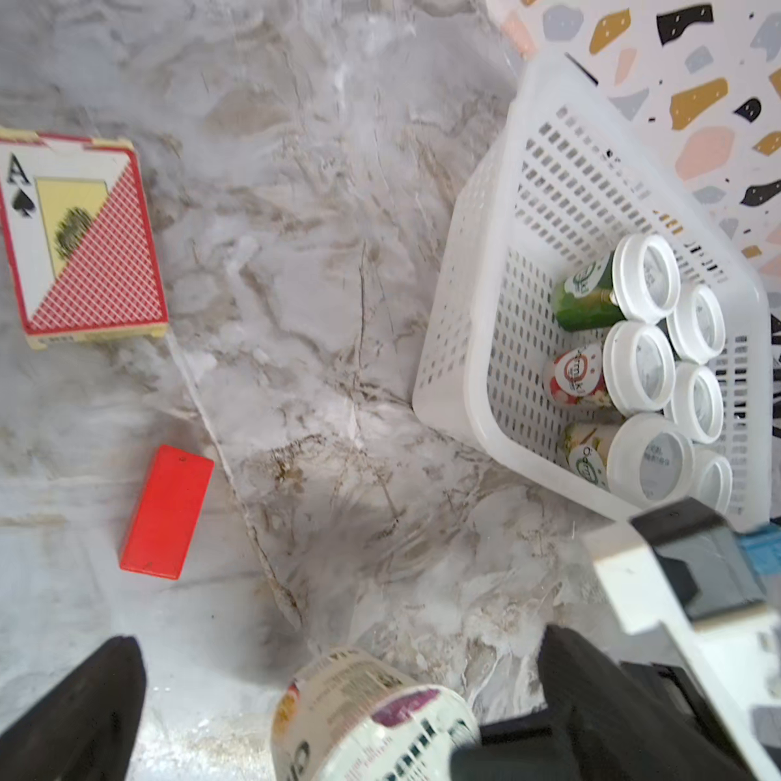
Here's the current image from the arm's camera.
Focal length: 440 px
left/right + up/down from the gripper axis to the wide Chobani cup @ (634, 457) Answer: right by 20.7 cm / down by 8.3 cm
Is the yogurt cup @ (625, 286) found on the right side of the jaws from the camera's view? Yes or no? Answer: yes
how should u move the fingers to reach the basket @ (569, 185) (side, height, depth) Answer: right by 17.1 cm / up by 7.8 cm / forward by 30.4 cm
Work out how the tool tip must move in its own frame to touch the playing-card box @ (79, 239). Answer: left by 12.9 cm / up by 5.9 cm / forward by 16.3 cm
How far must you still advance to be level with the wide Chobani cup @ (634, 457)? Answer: 20.0 cm
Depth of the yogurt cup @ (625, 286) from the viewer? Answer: 33.8 cm
